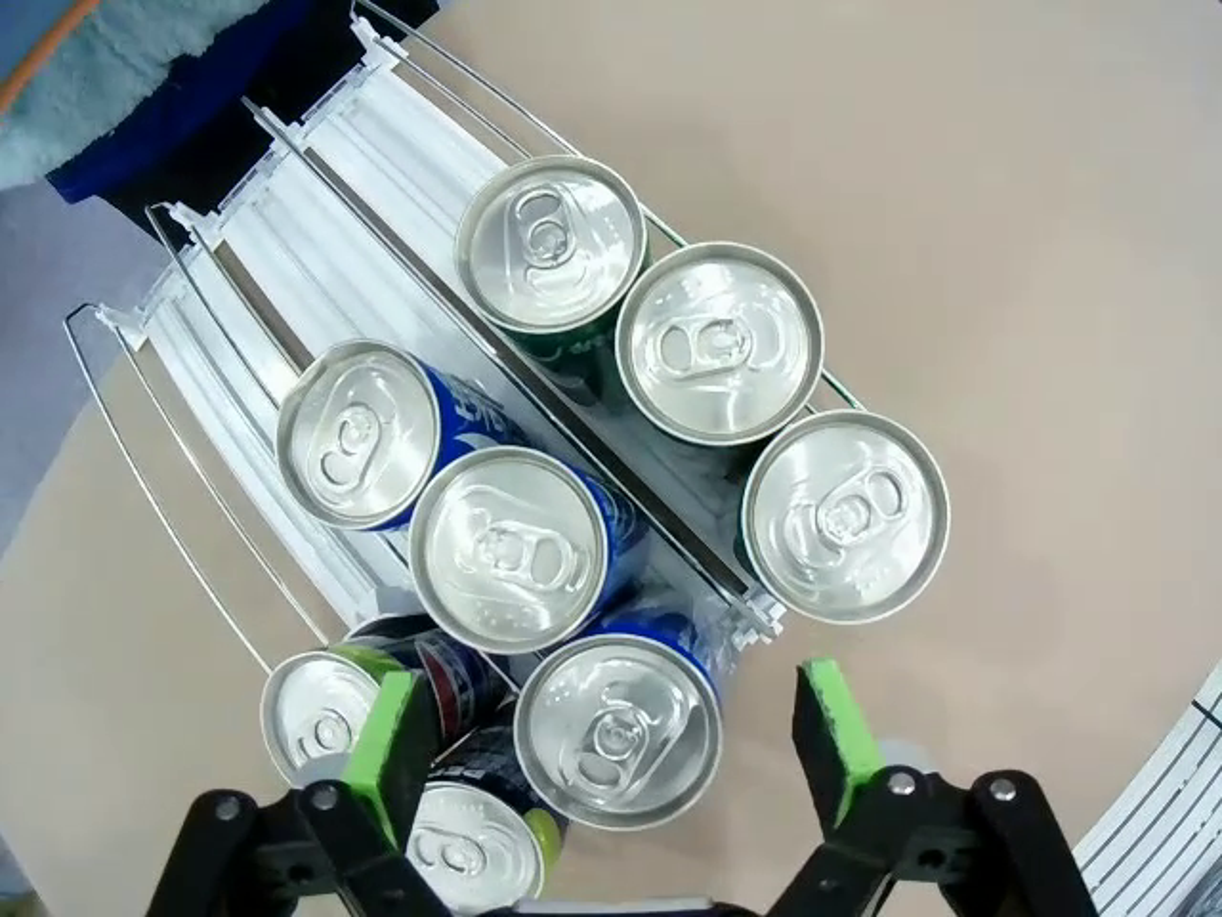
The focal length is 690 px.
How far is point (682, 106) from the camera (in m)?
0.32
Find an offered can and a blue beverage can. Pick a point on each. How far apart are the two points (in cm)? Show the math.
Offered can: at (371, 421), depth ≈ 17.8 cm
Blue beverage can: at (524, 543), depth ≈ 16.7 cm
Offset in the image plane ≈ 5.3 cm
Depth offset = 17.8 - 16.7 = 1.1 cm
Distance = sqrt(offset in the image plane^2 + depth offset^2) = sqrt(5.3^2 + 1.1^2) = 5.4 cm
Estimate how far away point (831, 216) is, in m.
0.31
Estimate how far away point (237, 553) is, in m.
0.33
